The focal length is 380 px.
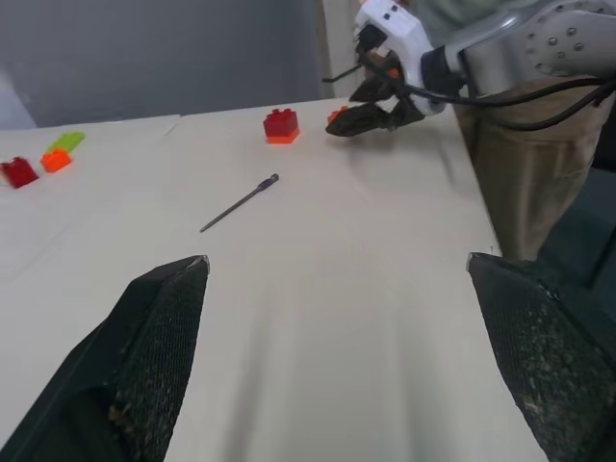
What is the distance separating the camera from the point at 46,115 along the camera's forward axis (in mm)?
826

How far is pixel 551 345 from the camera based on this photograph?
68 mm

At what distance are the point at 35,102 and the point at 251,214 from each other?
2.457 feet

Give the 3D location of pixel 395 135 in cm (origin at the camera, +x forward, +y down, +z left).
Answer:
(42.4, -10.8, -9.6)

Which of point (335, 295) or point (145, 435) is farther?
point (335, 295)

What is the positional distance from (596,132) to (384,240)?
19.43 inches

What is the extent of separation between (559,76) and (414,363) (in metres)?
0.23

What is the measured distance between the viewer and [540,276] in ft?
0.24

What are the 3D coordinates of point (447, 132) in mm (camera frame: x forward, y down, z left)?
(412, -108, -149)

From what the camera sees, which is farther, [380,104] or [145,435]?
[380,104]

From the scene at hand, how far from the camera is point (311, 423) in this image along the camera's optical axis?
18.2cm

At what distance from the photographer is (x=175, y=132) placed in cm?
56.2

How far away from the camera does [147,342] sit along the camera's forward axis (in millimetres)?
66

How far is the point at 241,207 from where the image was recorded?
1.167ft

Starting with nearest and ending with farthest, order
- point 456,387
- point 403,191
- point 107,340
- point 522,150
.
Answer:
1. point 107,340
2. point 456,387
3. point 403,191
4. point 522,150

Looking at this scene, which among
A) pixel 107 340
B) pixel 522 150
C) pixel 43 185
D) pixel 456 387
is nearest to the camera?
pixel 107 340

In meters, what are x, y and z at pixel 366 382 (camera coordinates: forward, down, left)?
(0.194, 0.075, -0.030)

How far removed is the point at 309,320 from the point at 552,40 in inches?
9.98

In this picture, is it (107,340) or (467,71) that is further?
(467,71)

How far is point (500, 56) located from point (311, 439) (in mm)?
291

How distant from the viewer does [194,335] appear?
0.304 ft

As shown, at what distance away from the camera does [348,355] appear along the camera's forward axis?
208 mm

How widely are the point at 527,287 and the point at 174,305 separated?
70 millimetres
